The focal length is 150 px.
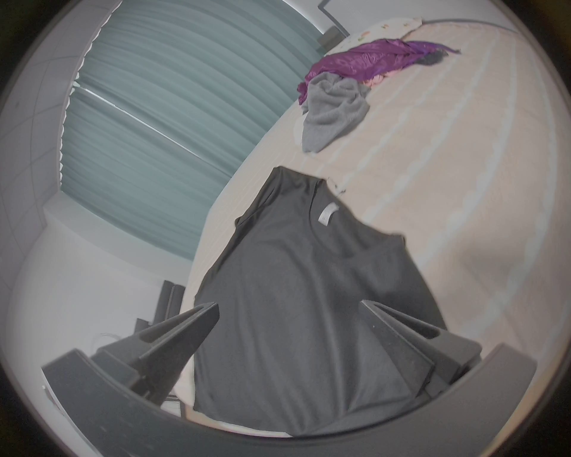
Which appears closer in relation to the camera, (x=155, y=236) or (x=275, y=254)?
(x=275, y=254)

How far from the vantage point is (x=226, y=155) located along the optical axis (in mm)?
1403

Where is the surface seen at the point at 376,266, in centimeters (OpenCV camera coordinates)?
(8.9, 3.7, 13.5)

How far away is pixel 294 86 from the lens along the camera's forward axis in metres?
1.077

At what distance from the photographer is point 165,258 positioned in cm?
198.5

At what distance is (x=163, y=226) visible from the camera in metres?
1.789

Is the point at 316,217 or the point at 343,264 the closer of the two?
the point at 343,264

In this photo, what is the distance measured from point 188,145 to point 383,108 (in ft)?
5.382

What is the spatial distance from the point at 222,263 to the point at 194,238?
194.9 cm

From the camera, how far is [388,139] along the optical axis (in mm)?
188

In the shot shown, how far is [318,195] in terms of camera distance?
0.248 metres

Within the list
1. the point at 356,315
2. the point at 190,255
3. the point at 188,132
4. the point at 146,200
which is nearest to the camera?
the point at 356,315

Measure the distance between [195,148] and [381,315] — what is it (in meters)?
1.745

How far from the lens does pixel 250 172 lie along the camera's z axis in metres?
0.747

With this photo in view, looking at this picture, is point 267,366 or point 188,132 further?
point 188,132

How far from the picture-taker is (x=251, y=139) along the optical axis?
4.418 feet

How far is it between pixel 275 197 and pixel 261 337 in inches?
11.34

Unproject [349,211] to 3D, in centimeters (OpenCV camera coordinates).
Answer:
(8.4, -2.2, 19.2)

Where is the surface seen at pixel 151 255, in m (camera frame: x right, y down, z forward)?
(-2.006, 0.404, 1.833)

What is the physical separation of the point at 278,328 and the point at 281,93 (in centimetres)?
163.4

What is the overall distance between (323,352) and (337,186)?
0.731 feet

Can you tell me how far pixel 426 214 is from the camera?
11.8 cm

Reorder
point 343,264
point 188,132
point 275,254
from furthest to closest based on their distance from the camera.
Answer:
point 188,132, point 275,254, point 343,264
